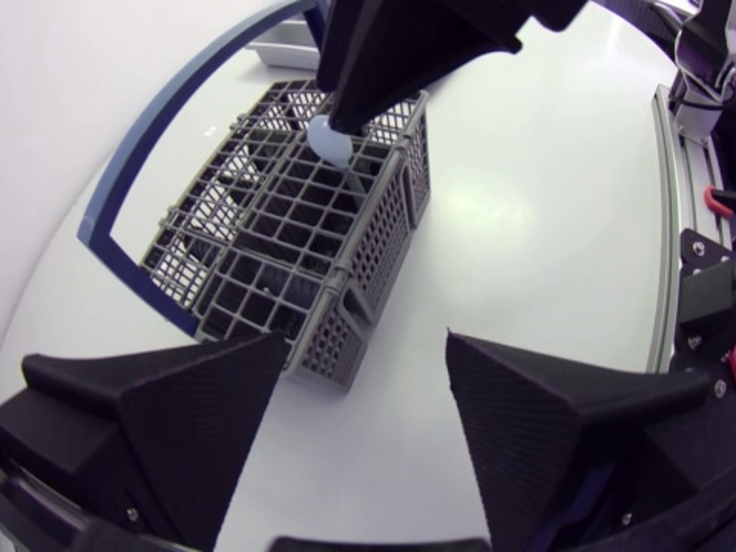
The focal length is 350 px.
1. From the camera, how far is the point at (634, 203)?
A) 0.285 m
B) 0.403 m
A
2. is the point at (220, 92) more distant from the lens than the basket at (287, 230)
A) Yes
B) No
A
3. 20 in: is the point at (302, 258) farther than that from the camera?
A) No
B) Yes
A
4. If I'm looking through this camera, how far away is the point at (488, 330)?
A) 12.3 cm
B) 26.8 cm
B
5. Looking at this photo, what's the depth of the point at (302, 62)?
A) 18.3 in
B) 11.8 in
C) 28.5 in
A
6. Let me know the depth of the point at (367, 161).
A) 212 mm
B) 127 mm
A
